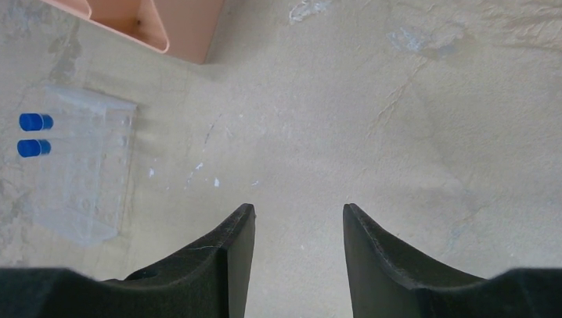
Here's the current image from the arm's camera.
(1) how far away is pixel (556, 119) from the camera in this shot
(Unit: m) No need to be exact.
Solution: 0.19 meters, roughly.
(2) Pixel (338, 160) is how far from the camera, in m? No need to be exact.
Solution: About 0.25 meters from the camera.
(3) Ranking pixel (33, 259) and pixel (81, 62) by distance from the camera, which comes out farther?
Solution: I'd go with pixel (33, 259).
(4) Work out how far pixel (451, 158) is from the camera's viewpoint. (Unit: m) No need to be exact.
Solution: I'd estimate 0.22 meters.
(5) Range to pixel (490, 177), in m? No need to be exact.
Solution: About 0.21 meters from the camera.
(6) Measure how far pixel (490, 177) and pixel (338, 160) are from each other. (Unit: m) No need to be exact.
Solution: Looks like 0.10 meters.
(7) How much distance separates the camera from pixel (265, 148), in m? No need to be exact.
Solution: I'd estimate 0.27 meters.
